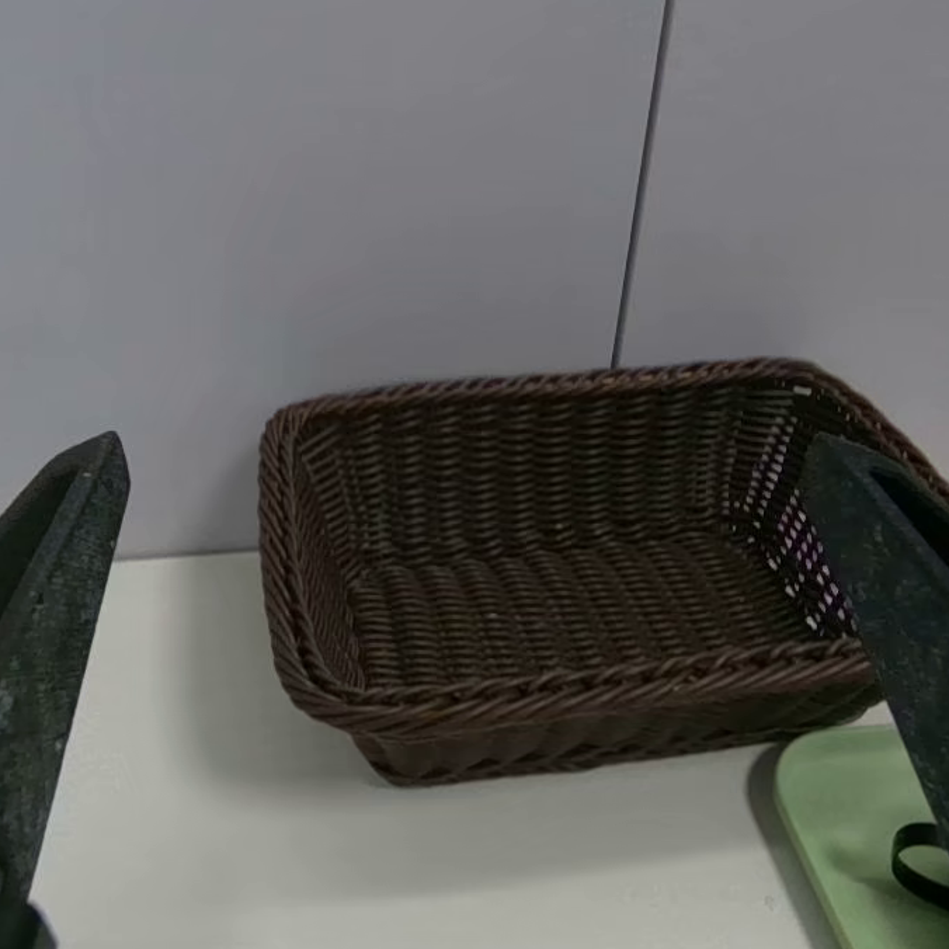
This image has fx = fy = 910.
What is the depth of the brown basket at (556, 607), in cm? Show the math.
Physical size ≈ 18.9 cm
Opposite edges: (596, 372), (635, 759)
Apparent size = √((635 - 596)² + (759 - 372)²) = 389 px
Distance = focal length × physical size / apparent size = 910 × 18.9 / 389 = 44.2 cm
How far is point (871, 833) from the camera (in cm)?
37.3
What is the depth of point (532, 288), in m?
0.438
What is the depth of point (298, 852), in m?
0.379
